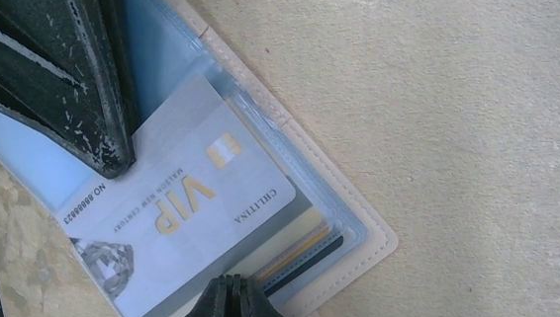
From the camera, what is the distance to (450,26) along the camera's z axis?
143 mm

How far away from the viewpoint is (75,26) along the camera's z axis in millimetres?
123

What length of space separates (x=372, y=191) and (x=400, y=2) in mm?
62

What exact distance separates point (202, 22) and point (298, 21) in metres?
0.034

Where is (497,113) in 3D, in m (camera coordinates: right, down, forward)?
(0.068, -0.014, 0.144)

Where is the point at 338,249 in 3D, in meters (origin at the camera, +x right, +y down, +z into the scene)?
(0.021, 0.033, 0.155)

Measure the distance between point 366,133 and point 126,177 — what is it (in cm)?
8.9

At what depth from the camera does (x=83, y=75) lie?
0.431ft

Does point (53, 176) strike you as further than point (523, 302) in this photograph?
Yes

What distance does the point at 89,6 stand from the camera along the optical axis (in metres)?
0.122

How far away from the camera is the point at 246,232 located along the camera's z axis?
15.2 cm

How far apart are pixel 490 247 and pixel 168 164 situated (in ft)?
0.376

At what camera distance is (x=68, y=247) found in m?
0.178

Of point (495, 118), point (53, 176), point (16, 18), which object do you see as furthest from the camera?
point (53, 176)

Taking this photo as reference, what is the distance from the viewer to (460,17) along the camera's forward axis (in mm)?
142

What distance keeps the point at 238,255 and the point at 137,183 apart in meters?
0.047

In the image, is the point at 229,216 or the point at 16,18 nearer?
the point at 16,18

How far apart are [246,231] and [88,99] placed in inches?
2.74

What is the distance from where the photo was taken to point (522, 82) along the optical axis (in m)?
0.141

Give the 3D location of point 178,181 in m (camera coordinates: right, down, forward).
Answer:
(-0.037, 0.008, 0.154)

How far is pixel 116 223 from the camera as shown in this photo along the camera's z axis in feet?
0.527

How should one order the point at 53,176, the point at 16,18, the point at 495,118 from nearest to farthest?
the point at 16,18, the point at 495,118, the point at 53,176

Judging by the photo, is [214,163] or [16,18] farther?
[214,163]
